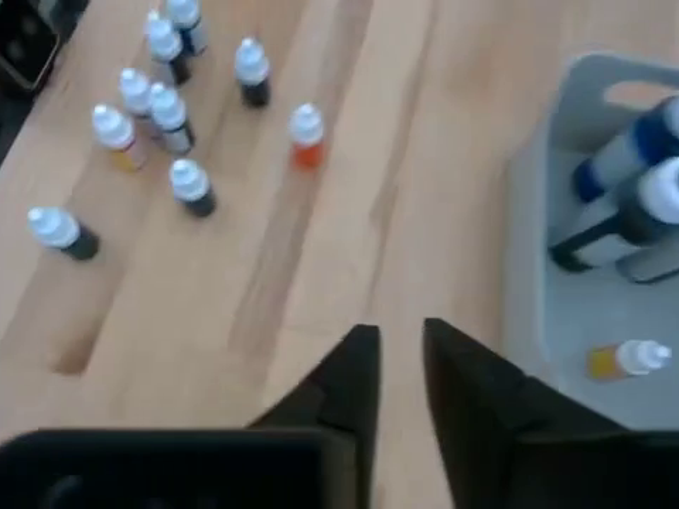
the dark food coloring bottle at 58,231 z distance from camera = 22.5cm
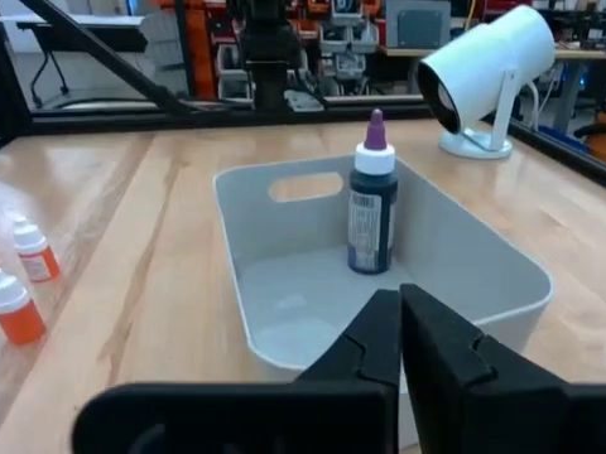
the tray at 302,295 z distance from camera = 29.5cm
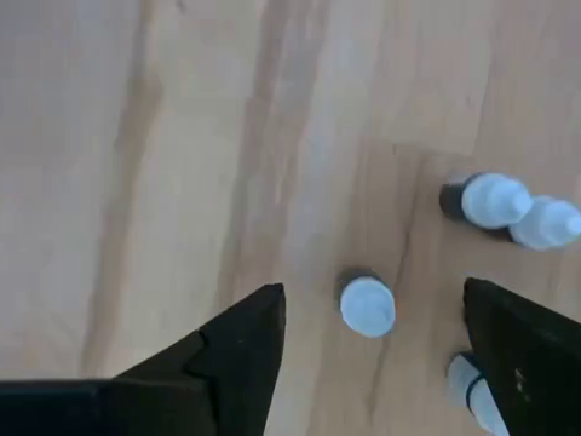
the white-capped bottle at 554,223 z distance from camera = 11.9cm
